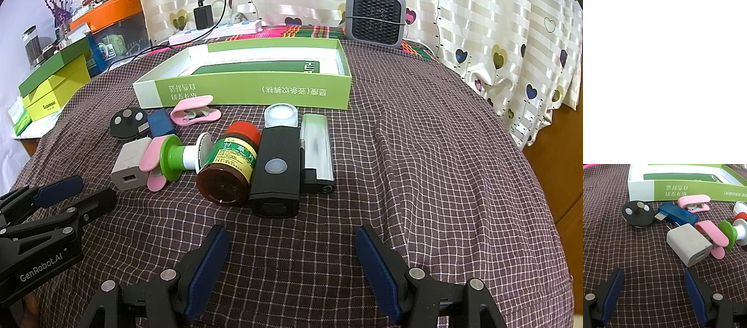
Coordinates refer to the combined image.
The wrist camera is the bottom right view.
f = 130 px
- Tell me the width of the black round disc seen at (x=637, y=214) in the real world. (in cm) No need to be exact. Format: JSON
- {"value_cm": 4}
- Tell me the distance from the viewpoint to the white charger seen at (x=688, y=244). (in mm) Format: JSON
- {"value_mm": 124}
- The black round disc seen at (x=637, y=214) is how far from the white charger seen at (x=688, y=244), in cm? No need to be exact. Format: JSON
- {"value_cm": 7}
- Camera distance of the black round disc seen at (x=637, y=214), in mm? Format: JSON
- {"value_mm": 163}
